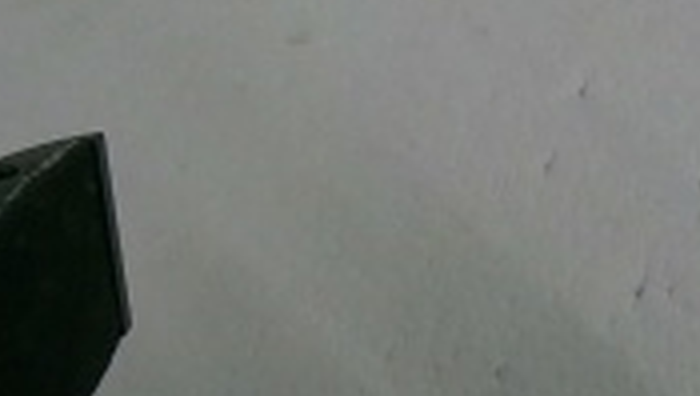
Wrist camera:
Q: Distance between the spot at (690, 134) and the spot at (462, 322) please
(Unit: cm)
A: 6 cm
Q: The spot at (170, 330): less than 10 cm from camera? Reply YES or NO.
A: NO
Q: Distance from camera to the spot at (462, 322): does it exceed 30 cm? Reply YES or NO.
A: NO
